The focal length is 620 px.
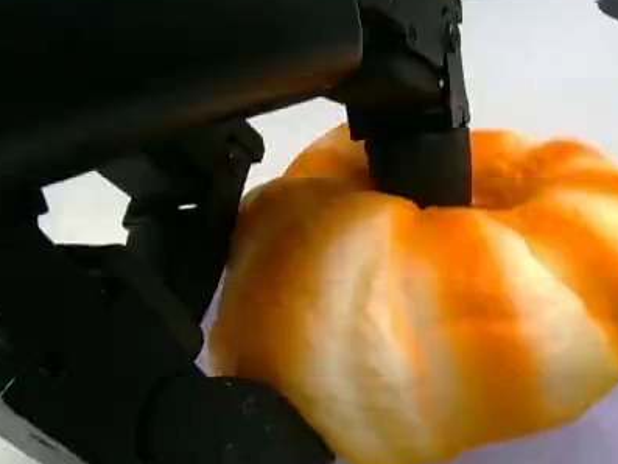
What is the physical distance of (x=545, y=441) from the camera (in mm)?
199

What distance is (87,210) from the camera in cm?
31.3

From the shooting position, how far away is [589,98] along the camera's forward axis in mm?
342

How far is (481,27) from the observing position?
0.415 m

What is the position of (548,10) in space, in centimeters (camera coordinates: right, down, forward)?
(17.3, -16.1, 42.6)

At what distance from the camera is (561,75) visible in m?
0.361

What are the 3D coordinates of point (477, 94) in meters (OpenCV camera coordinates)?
(0.100, -0.082, 0.356)

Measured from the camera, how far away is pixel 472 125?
1.096 ft

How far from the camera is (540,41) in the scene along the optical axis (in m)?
0.394

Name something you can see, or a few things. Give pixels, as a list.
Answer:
- bread [455, 305]

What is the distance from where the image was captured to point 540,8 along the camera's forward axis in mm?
427
